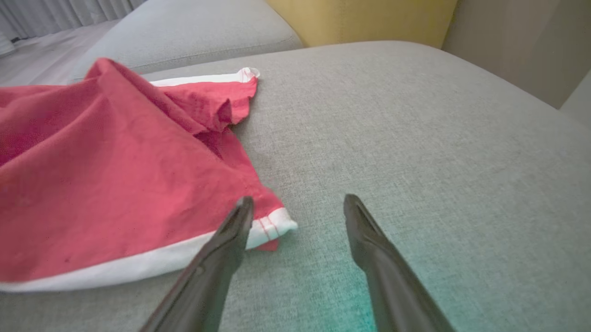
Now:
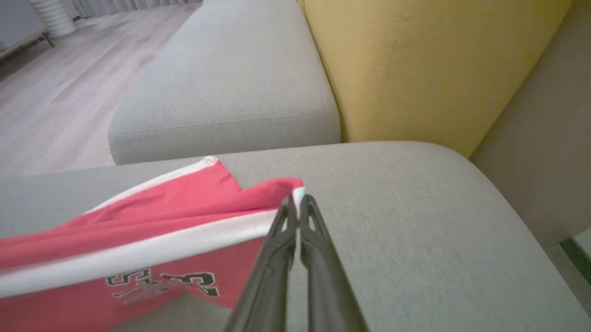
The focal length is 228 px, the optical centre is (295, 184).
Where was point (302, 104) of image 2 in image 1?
[269, 35]
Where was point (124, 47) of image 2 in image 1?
[72, 57]
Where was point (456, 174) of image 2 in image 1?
[422, 46]
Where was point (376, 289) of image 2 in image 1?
[373, 93]
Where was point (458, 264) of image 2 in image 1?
[442, 77]
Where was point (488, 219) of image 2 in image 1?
[458, 61]
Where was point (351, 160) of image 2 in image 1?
[326, 46]
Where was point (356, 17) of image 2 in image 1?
out of view
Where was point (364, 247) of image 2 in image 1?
[354, 75]
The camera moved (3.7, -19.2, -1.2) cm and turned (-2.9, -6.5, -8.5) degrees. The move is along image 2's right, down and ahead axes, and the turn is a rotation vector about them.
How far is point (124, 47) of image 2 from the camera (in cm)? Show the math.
In image 1: (72, 57)
Lens distortion: too large to triangulate
Depth ≈ 183.6 cm
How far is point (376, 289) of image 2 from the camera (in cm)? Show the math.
In image 1: (373, 93)
Lens distortion: small
Without the rotation = (373, 93) rotated by (2.9, 6.5, 8.5) degrees = (420, 90)
Parallax in y = 90 - 289 = -199 px
Pixels from centre = 90 - 184 = -94 px
Depth = (focal length · move down - pixels from centre · move ahead) / parallax = (228 · (-19.2) - (-94) · (-1.2)) / (-199) = (-4377.6 - 112.8) / (-199) = -4490.4 / (-199) = 22.6 cm
